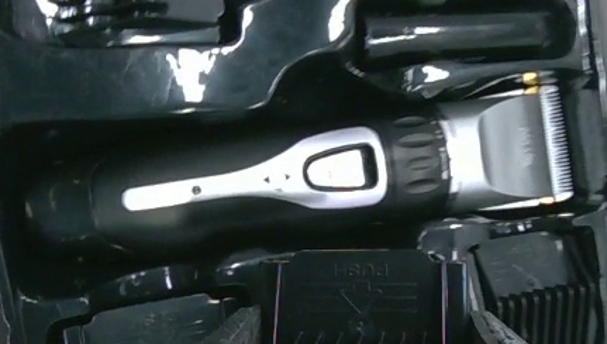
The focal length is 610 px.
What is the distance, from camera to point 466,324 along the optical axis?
0.425 ft

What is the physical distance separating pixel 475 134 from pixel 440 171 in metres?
0.02

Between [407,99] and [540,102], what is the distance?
0.06 m

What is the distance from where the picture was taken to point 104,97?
0.17m

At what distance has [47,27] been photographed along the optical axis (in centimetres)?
17.2

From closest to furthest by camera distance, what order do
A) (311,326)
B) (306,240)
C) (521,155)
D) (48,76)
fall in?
1. (311,326)
2. (48,76)
3. (306,240)
4. (521,155)

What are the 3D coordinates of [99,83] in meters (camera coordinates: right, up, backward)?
(-0.052, 0.022, -0.168)

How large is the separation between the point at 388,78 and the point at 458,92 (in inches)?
1.01

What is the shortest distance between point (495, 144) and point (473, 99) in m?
0.02

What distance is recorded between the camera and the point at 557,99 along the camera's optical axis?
215mm

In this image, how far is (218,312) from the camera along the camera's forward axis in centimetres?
17.7

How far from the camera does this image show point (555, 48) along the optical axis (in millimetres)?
206

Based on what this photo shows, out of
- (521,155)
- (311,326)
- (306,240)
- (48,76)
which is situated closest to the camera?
(311,326)

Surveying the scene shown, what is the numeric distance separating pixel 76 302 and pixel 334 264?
0.07m

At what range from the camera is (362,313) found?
0.13 meters

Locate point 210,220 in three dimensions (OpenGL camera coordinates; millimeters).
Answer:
(-26, -14, -178)

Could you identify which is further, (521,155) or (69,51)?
(521,155)

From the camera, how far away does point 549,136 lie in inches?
8.51

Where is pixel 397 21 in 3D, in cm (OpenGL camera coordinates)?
(3.0, 4.7, -19.4)

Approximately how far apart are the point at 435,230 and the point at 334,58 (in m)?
0.06

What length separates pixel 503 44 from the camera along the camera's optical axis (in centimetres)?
20.2

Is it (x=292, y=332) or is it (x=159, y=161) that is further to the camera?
(x=159, y=161)

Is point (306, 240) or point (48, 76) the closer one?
point (48, 76)
